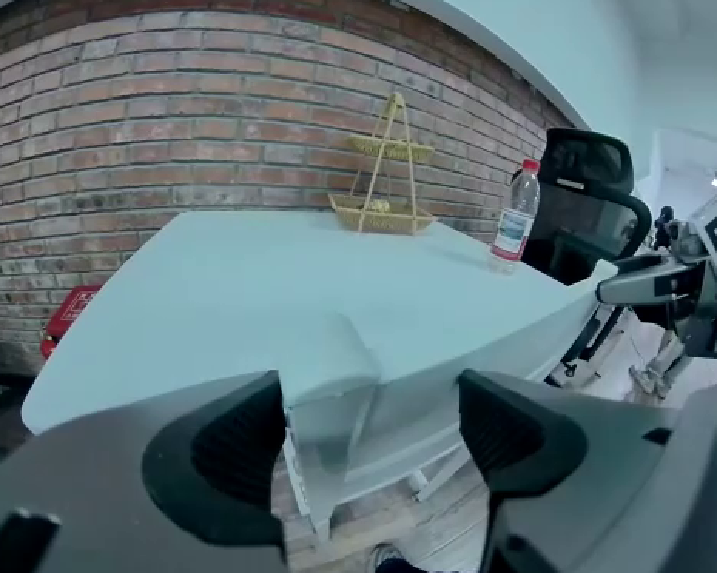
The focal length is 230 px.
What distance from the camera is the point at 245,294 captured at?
19.2 cm

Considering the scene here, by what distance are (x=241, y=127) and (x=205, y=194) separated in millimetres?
200

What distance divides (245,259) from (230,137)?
45.1cm

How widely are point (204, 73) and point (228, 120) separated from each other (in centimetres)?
14.1

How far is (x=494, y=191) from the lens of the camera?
90.1cm

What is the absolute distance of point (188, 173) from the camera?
48.7cm

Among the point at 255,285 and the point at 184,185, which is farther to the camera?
the point at 184,185

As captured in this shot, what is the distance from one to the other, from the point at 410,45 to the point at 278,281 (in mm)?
804

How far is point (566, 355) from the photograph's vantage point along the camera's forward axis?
27.36 inches

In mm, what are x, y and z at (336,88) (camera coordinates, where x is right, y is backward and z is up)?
(-66, -503, 535)

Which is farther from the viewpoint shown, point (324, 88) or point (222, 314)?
point (324, 88)

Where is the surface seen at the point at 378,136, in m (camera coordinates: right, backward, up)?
(0.057, -0.609, 0.448)

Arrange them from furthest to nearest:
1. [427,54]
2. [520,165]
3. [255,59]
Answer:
1. [520,165]
2. [427,54]
3. [255,59]

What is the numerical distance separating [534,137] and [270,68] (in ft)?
3.88

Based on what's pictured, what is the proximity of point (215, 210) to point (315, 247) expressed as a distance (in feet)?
1.35

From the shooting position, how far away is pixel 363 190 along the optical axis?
68.6 cm

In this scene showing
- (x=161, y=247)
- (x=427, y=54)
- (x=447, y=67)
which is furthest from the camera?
(x=447, y=67)

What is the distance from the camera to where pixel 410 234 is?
55.4 centimetres

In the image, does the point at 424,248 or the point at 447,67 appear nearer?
the point at 424,248

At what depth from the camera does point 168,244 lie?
268 mm

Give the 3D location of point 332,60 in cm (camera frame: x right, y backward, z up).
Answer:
(-7.9, -45.6, 59.8)

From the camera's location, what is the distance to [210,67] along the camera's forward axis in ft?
1.21

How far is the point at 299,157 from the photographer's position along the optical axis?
0.57 m
